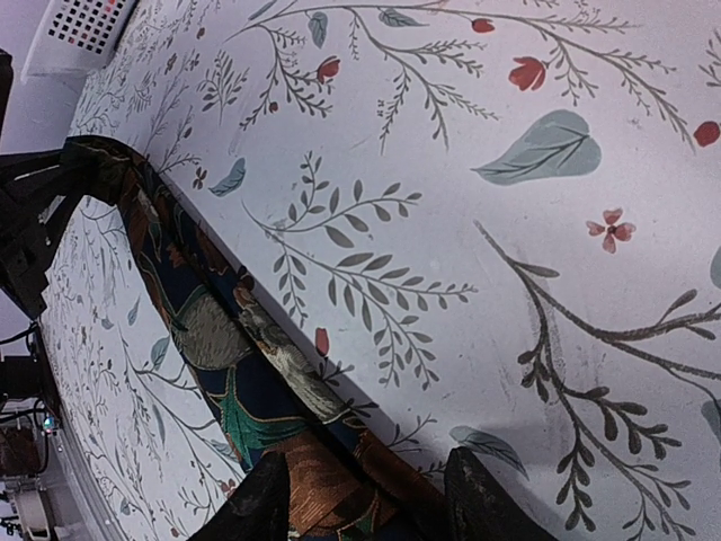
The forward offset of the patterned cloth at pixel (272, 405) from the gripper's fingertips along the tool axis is 2.5 centimeters.
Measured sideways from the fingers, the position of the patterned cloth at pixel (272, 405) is 3.0 centimeters to the left.
